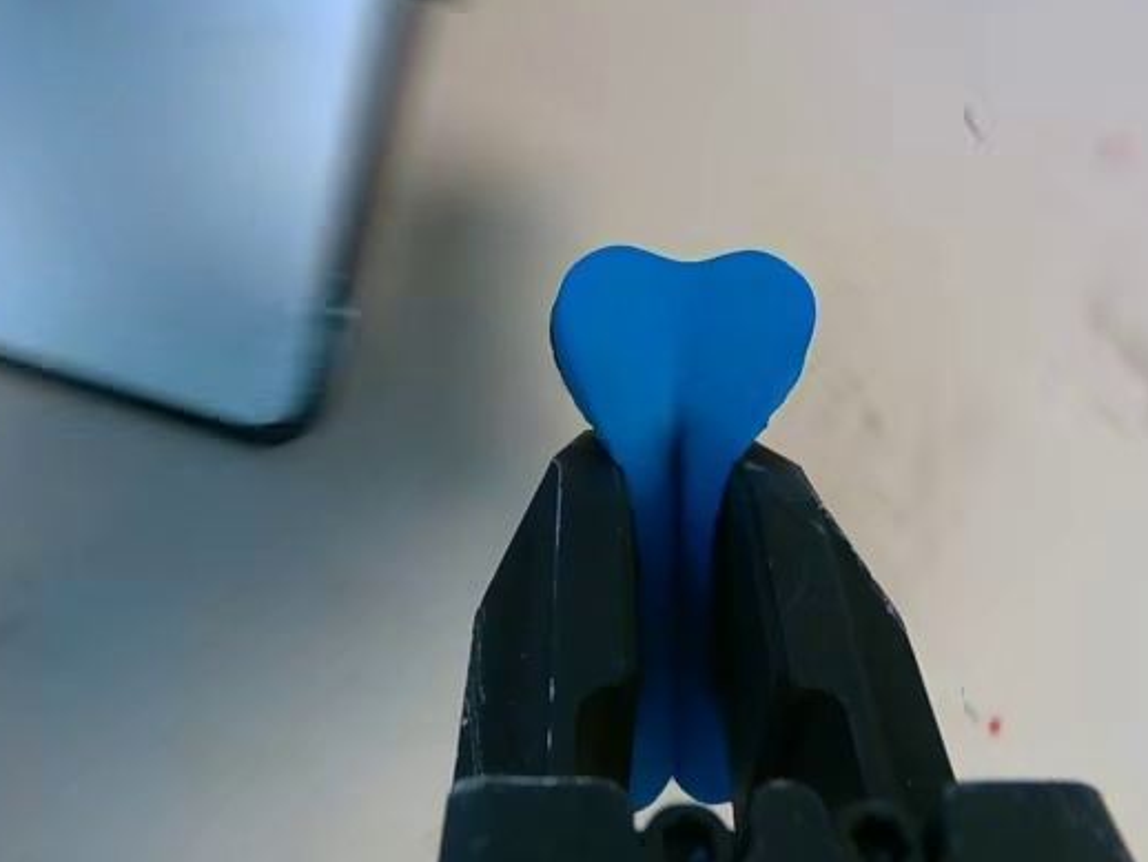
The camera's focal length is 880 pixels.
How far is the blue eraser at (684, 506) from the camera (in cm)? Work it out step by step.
True span: about 6.1 cm
Endpoints: (684, 262), (684, 785)
Span in pixels = 785 - 262 = 523 px
Depth = focal length * true span / span in pixels = 880 * 6.1 / 523 = 10.3 cm
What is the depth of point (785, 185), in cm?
17.5
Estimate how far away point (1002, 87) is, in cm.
18.4
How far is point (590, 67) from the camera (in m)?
0.172
